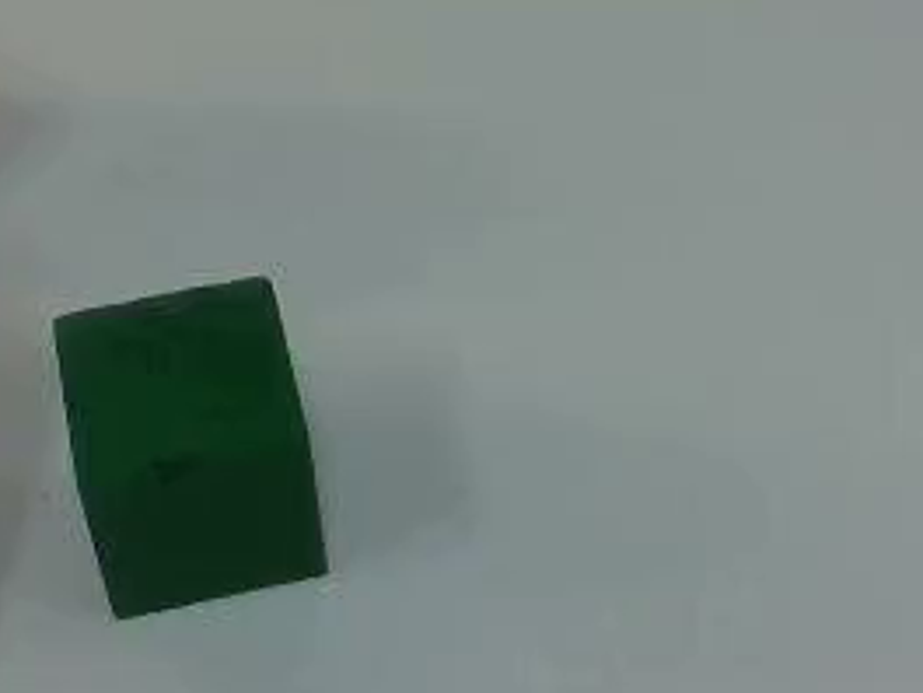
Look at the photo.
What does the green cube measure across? 4.8 cm
